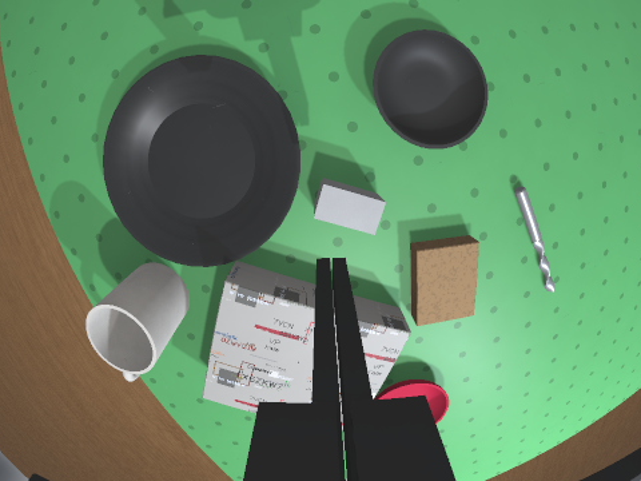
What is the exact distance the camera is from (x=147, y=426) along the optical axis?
150.3 cm

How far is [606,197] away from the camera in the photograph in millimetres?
267

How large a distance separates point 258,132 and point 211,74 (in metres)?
0.06

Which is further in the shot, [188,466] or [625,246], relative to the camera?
[188,466]

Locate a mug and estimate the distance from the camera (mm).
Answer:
[150,306], 226 mm

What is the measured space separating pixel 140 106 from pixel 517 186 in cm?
33.5

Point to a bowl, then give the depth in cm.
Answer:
(430,88), 23.4 cm

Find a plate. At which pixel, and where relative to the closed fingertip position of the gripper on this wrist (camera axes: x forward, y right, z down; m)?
(202, 161), offset (0.097, -0.101, -0.079)

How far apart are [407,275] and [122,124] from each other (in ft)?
0.92

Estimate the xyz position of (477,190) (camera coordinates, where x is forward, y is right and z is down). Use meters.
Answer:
(0.265, 0.138, -0.044)

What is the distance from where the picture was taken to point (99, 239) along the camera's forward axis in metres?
0.27

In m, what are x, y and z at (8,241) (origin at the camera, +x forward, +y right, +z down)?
(1.133, -1.584, 0.003)

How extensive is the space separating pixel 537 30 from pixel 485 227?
20.2 cm

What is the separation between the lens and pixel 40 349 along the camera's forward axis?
1.34m

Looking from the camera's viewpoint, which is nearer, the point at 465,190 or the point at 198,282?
the point at 465,190

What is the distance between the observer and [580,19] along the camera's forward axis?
0.675ft

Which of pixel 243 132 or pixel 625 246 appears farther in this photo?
pixel 625 246

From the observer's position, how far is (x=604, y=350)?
34.0 centimetres

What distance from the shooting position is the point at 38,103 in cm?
22.5

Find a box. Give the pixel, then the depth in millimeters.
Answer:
(444, 278), 268 millimeters

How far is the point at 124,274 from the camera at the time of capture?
11.18 inches

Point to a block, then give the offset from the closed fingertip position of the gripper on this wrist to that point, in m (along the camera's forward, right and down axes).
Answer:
(349, 206), offset (0.080, 0.015, -0.039)
